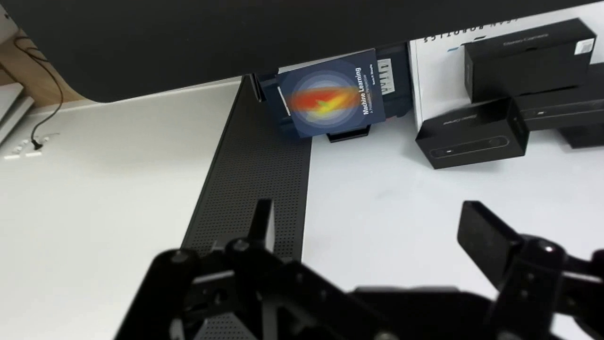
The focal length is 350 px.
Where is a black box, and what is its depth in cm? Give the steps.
Location: (531, 60)
Endpoints: (523, 30), (537, 92)
Size in pixels = √((537 − 523)² + (92 − 30)²) = 64 px
Actual size ≈ 12.2 cm
Depth = focal length × actual size / size in pixels = 350 × 12.2 / 64 = 66.7 cm
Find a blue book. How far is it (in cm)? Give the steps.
Location: (330, 90)
Endpoints: (286, 108), (379, 85)
Size in pixels = √((379 − 286)² + (108 − 85)²) = 96 px
Actual size ≈ 23.8 cm
Depth = focal length × actual size / size in pixels = 350 × 23.8 / 96 = 86.8 cm
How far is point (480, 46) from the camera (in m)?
0.695
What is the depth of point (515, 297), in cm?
8.5
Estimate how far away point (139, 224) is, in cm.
97.8
